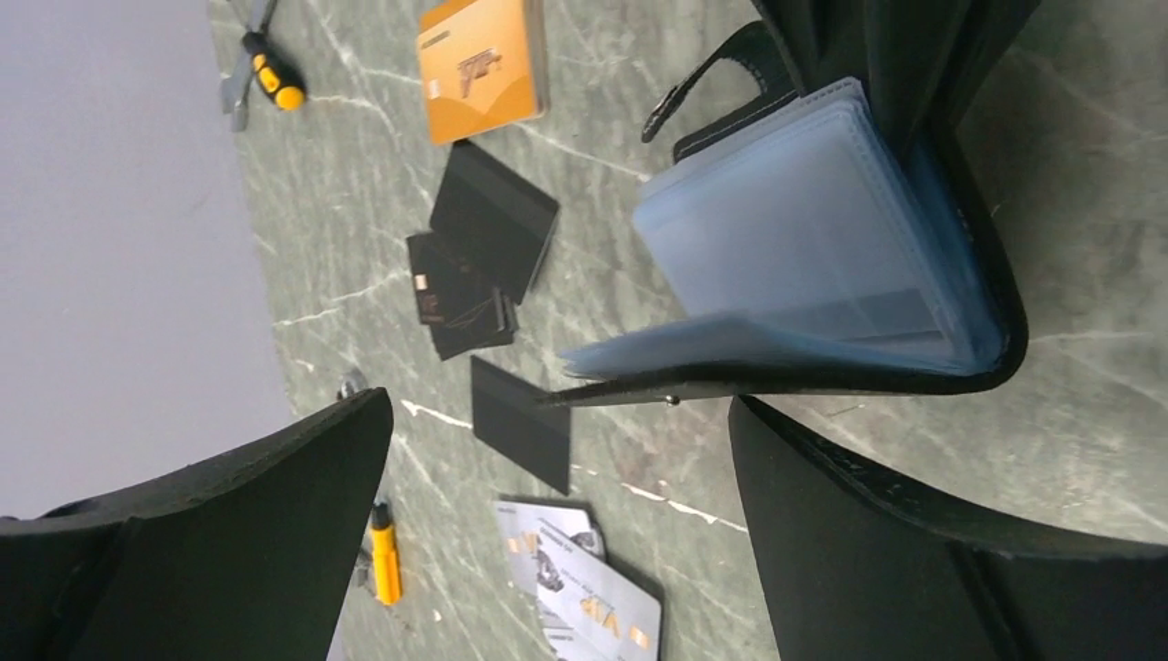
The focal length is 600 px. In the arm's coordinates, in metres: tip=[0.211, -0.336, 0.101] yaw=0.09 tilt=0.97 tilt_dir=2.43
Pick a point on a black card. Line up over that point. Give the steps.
Black card: pixel (492, 219)
Spot straight below the gripper: (747, 340)
Offset right in the picture ~ -0.140 m
Offset up in the picture ~ 0.035 m
Picture right, in the arm's axes = (cos(yaw), sin(yaw)) = (cos(0.09), sin(0.09)) = (0.996, 0.090)
Picture up, in the arm's axes = (-sin(yaw), cos(yaw)) = (-0.090, 0.996)
Move = offset right * picture right + offset up * picture up = -0.140 * (0.996, 0.090) + 0.035 * (-0.090, 0.996) = (-0.143, 0.022) m
Goal = tip + move = (0.211, -0.336) + (-0.143, 0.022) = (0.068, -0.314) m
Distance to move = sqrt((-0.143)**2 + 0.022**2) = 0.145 m
Already lined up (within 0.02 m)? 0.145 >= 0.02, so no
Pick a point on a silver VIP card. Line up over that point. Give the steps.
Silver VIP card: pixel (610, 612)
Spot straight below the gripper: (747, 340)
Offset right in the picture ~ -0.061 m
Offset up in the picture ~ -0.148 m
Picture right, in the arm's axes = (cos(yaw), sin(yaw)) = (cos(0.09), sin(0.09)) = (0.996, 0.090)
Picture up, in the arm's axes = (-sin(yaw), cos(yaw)) = (-0.090, 0.996)
Move = offset right * picture right + offset up * picture up = -0.061 * (0.996, 0.090) + (-0.148) * (-0.090, 0.996) = (-0.047, -0.153) m
Goal = tip + move = (0.211, -0.336) + (-0.047, -0.153) = (0.164, -0.489) m
Distance to move = sqrt((-0.047)**2 + (-0.153)**2) = 0.160 m
Already lined up (within 0.02 m)? 0.160 >= 0.02, so no
